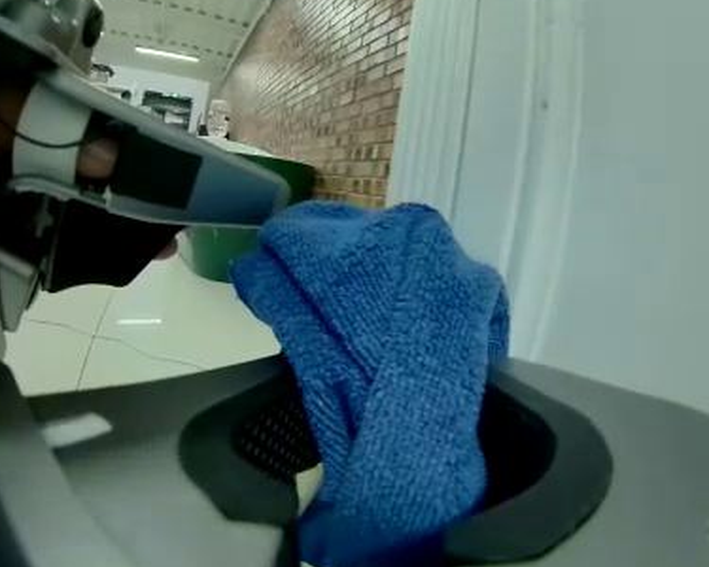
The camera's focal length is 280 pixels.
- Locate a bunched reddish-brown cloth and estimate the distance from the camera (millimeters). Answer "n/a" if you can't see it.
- n/a
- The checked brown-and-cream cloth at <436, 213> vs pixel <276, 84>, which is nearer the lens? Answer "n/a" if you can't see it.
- n/a
